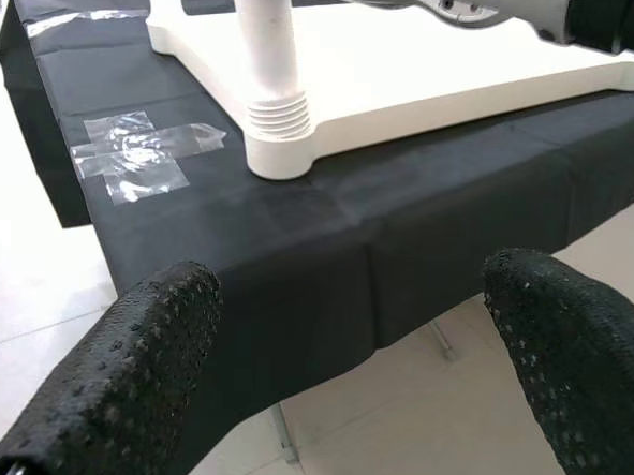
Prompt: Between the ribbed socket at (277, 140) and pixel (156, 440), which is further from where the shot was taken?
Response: That's the ribbed socket at (277, 140).

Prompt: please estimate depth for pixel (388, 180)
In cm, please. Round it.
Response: Roughly 31 centimetres.

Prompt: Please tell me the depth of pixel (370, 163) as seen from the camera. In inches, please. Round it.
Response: Close to 13 inches.

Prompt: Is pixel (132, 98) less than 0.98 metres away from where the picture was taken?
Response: Yep.

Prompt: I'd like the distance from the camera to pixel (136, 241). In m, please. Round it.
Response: The camera is 0.26 metres from pixel (136, 241).

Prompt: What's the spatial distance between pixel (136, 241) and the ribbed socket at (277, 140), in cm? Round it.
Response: It comes to 11 centimetres.

